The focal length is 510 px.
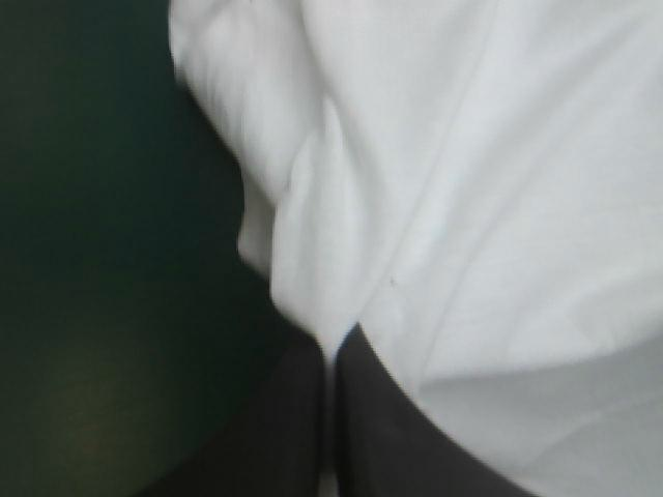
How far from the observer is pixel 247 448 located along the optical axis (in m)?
0.07

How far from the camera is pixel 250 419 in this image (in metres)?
0.08

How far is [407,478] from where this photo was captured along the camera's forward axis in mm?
62

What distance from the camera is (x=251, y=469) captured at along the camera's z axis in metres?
0.06

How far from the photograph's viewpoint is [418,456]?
0.07m

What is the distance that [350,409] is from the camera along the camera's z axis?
0.08m

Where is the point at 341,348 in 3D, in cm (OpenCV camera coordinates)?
(0.3, 2.5, 10.1)

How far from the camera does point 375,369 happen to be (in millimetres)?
93

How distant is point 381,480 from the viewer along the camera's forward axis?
6.1cm

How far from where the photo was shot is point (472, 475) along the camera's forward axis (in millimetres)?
62
